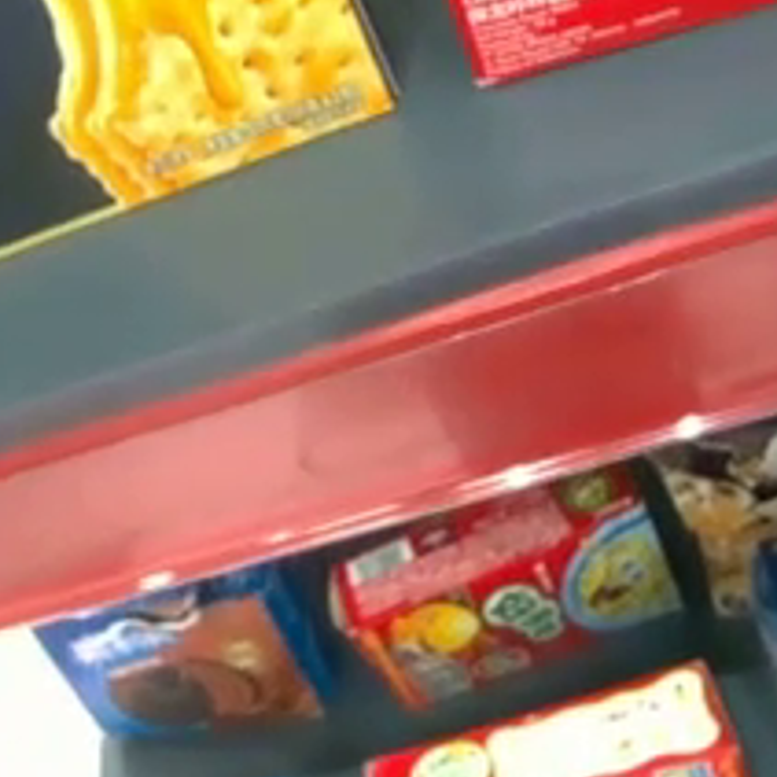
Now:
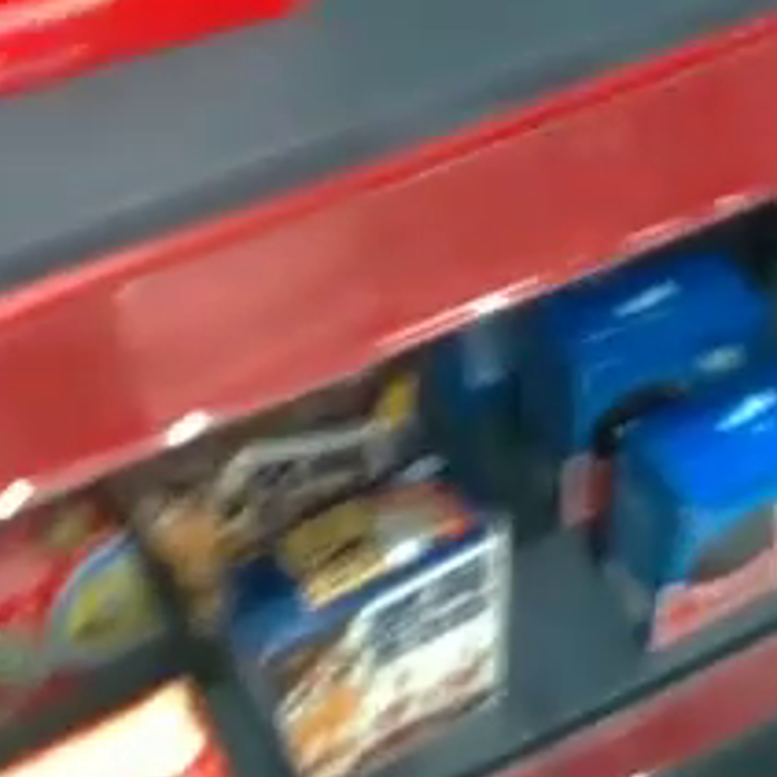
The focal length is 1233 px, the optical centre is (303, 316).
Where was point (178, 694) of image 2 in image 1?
[691, 676]
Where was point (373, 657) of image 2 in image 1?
out of view
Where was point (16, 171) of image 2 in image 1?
[611, 128]
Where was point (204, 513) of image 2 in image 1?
[735, 493]
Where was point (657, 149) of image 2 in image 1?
out of view
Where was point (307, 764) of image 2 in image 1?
out of view
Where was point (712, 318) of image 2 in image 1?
out of view
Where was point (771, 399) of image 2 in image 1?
out of view
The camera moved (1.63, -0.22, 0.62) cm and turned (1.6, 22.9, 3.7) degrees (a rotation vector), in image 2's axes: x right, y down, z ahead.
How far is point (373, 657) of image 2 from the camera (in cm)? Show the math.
Same point in image 1: out of view, so can't triangulate
Depth by eye: about 49.6 cm
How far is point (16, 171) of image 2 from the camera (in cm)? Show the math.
Same point in image 1: (611, 128)
Lens distortion: small
Without the rotation = (611, 128) rotated by (-1.6, -22.9, -3.7) degrees = (99, 163)
Parallax in x = 99 - 16 = 83 px
Pixels from centre = 99 - 303 = -204 px
Depth = (focal length * move right - pixels from centre * move ahead) / parallax = (1233 * 1.63 - (-204) * 0.62) / 83 = (2009.79 - (-126.48)) / 83 = 2136.27 / 83 = 25.7 cm
